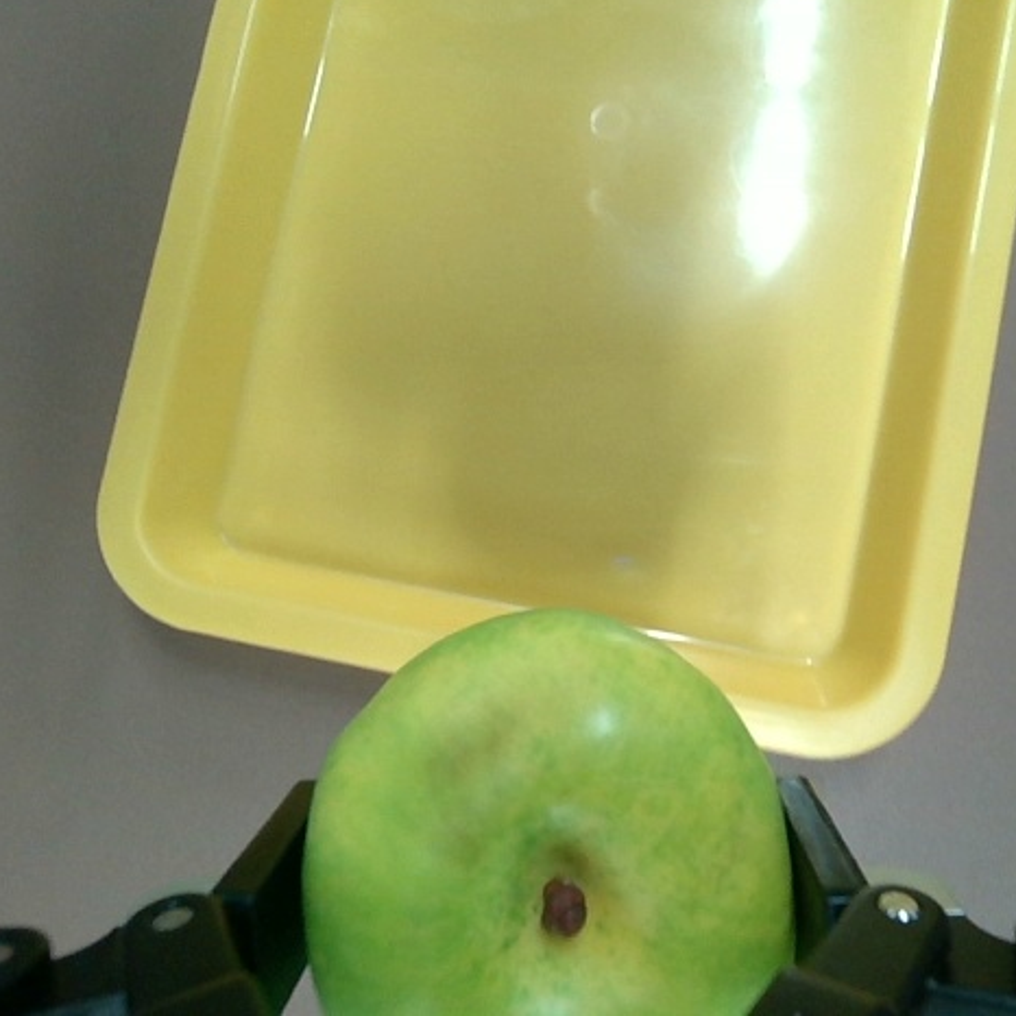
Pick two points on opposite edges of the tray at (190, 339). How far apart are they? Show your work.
True size ≈ 25.9 cm
Edges: (163, 233), (990, 374)
Size in pixels = √((990 − 163)² + (374 − 233)²) = 839 px
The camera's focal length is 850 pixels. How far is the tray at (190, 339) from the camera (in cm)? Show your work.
Depth = focal length × true size / size in pixels = 850 × 25.9 / 839 = 26.2 cm
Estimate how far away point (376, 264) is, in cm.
28.7
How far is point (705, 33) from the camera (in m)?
0.293
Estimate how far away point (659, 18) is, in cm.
29.4
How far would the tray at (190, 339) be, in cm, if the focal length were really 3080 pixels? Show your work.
Depth = focal length × true size / size in pixels = 3080 × 25.9 / 839 = 95.1 cm
